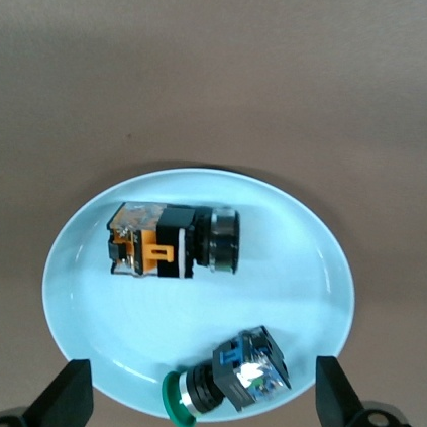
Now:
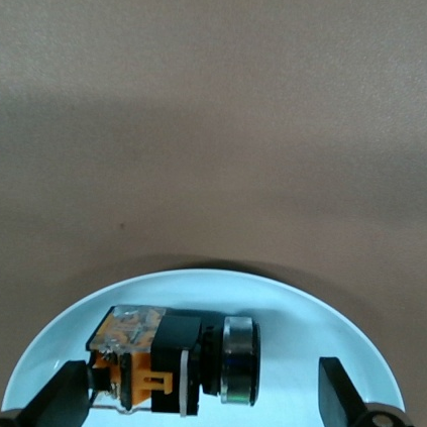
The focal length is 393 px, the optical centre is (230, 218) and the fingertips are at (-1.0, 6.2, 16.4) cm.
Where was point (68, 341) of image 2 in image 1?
[89, 231]
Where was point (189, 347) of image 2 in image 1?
[185, 226]
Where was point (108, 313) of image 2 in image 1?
[121, 206]
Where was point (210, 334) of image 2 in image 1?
[201, 220]
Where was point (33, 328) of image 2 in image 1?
[62, 218]
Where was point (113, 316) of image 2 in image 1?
[125, 208]
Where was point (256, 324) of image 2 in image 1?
[238, 213]
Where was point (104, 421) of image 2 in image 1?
[123, 284]
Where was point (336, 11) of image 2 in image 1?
out of view
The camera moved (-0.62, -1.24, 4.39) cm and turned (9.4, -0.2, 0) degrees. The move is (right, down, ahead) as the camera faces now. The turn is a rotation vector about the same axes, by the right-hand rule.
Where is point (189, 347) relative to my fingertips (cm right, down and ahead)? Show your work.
Match in image 1: (185, 226)
Lens distortion: small
With the camera's turn undone = (185, 226) rotated by (-9.4, 0.2, 0) degrees = (186, 291)
Shift in y = 291 - 347 = -56 px
Pixels from centre = 291 - 218 = 73 px
Depth = (focal length * move down - pixels from centre * move ahead) / shift = (393 * (-1.24) - 73 * 4.39) / (-56) = (-487.32 - 320.47) / (-56) = -807.79 / (-56) = 14.4 cm
Right of the camera = (x - centre x) * depth / focal length = (189 - 230) * 14.4 / 393 = -1.5 cm
Down from the camera = (y - centre y) * depth / focal length = (347 - 218) * 14.4 / 393 = 4.7 cm
Offset = (right, down, depth) - fingertips = (-1.5, 4.7, 14.4) - (-1.0, 6.2, 16.4) = (-0.5, -1.5, -2.0) cm
Would the fingertips close on that exact spot? maybe
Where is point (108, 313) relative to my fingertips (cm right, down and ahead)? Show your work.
Match in image 1: (121, 206)
Lens distortion: small
With the camera's turn undone = (121, 206) rotated by (-9.4, 0.2, 0) degrees = (122, 271)
Shift in y = 271 - 313 = -42 px
Pixels from centre = 271 - 218 = 53 px
Depth = (focal length * move down - pixels from centre * move ahead) / shift = (393 * (-1.24) - 53 * 4.39) / (-42) = (-487.32 - 232.67) / (-42) = -719.99 / (-42) = 17.1 cm
Right of the camera = (x - centre x) * depth / focal length = (108 - 230) * 17.1 / 393 = -5.3 cm
Down from the camera = (y - centre y) * depth / focal length = (313 - 218) * 17.1 / 393 = 4.1 cm
Offset = (right, down, depth) - fingertips = (-5.3, 4.1, 17.1) - (-1.0, 6.2, 16.4) = (-4.3, -2.1, 0.7) cm
Would the fingertips close on that exact spot? no
